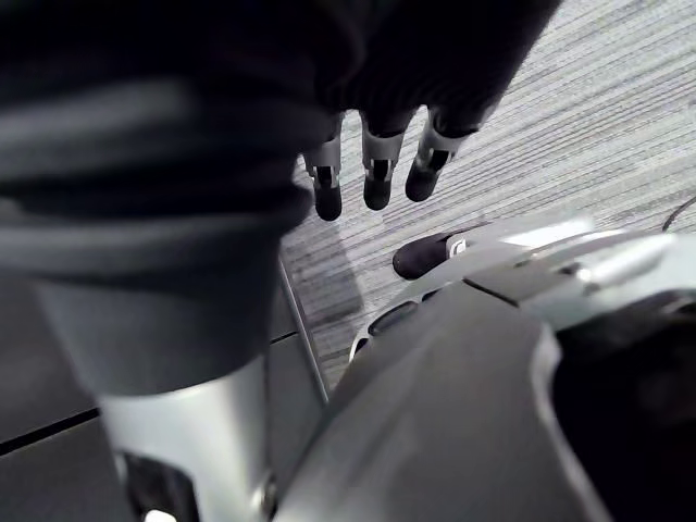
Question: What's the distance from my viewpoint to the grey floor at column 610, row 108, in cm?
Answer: 48.1

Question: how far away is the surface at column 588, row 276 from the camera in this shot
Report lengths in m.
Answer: 0.112

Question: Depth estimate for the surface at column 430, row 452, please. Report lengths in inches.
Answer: 2.8

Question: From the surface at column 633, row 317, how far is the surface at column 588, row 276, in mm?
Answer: 25

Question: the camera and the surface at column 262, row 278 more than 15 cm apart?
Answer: no

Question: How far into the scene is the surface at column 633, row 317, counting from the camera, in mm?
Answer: 90

